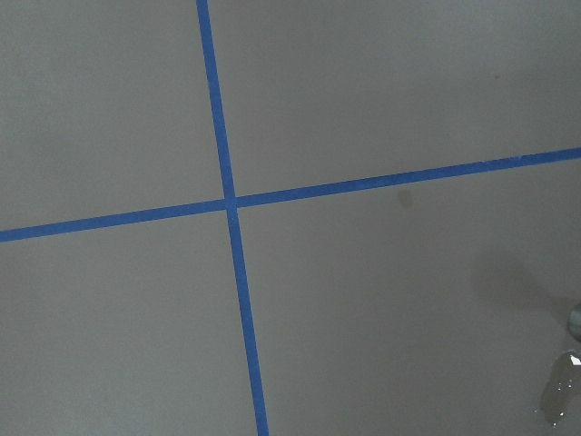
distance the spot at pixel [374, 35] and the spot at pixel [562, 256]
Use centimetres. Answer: 26.7 cm
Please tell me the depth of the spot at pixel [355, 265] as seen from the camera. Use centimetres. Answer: 38.8 cm
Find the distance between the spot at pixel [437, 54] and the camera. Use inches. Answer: 15.2 in
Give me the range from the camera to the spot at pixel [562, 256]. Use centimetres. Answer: 38.9 cm
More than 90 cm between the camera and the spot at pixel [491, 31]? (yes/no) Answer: no
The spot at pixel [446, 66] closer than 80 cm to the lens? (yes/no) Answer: yes
